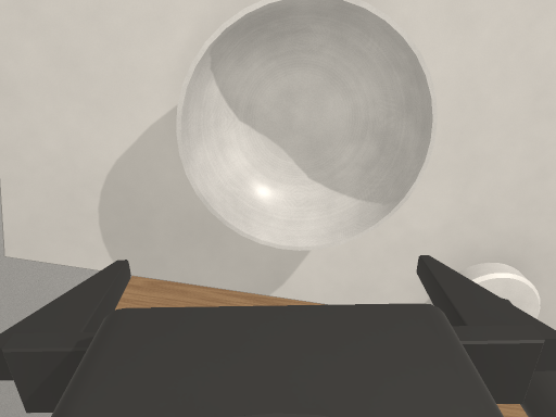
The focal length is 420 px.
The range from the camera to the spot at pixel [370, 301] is 38 cm.
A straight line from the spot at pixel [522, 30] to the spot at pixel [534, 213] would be 15 cm long.
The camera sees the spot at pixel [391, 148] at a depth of 30 cm.
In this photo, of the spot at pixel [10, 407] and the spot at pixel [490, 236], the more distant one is the spot at pixel [10, 407].
